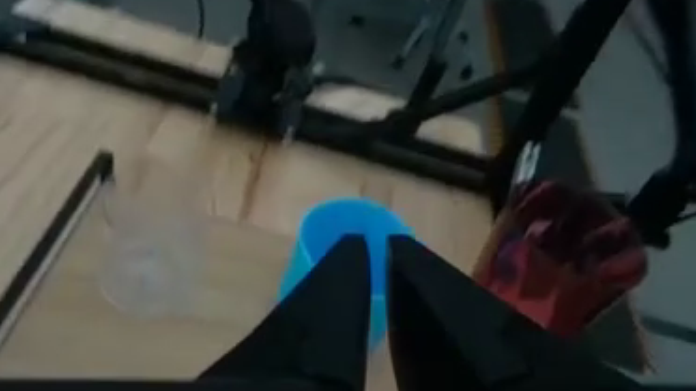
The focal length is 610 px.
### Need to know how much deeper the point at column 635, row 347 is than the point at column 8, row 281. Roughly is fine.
139 centimeters

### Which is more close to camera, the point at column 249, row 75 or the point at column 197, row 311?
The point at column 197, row 311

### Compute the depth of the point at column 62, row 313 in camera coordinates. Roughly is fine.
57 centimeters

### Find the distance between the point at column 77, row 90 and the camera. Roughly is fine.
81 centimeters

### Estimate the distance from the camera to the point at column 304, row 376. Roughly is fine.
6 centimeters

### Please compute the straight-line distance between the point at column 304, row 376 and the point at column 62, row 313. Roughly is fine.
58 centimeters

